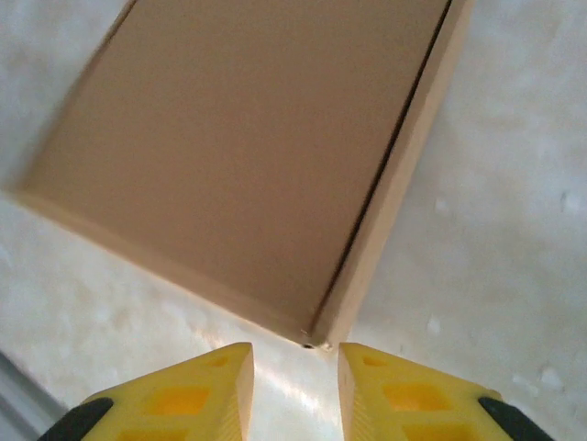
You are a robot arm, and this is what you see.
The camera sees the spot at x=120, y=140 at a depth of 6.0 in.
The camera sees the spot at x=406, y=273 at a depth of 6.6 in.
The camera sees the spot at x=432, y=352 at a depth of 6.3 in.
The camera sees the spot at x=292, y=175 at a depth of 5.0 in.
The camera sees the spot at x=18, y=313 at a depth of 9.6 in.
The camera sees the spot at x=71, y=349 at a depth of 8.9 in.
